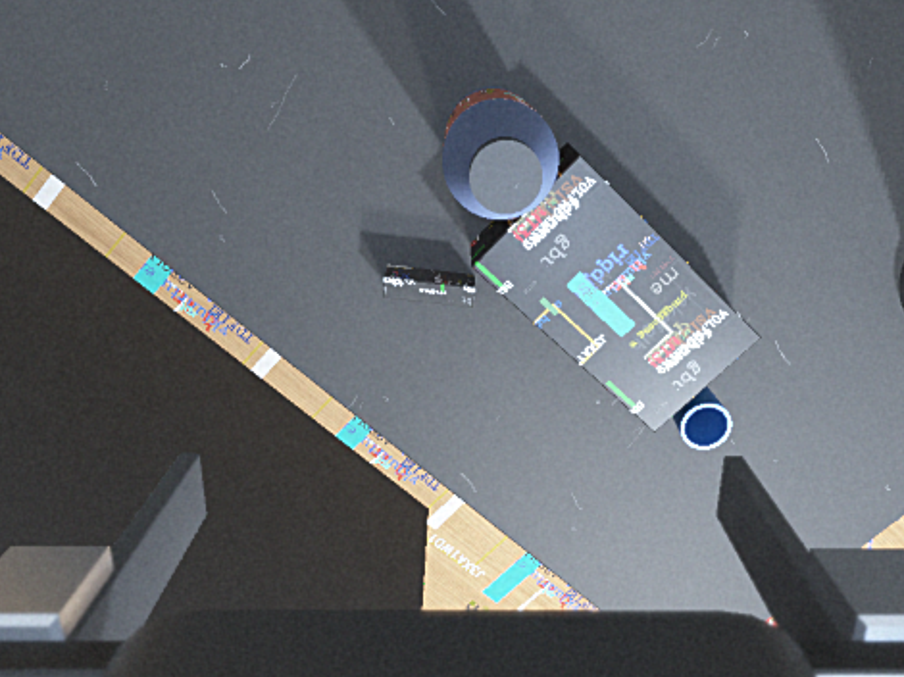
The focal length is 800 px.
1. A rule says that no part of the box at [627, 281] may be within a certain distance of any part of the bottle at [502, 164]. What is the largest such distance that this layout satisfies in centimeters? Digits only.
0.8
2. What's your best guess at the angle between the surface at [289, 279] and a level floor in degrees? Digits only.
0
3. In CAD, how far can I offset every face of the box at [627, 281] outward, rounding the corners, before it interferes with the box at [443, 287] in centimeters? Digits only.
1.2
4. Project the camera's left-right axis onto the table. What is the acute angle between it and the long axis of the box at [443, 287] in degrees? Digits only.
6
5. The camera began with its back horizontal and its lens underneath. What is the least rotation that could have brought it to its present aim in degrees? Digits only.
21
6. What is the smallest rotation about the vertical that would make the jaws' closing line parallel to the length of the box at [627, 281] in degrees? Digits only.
42
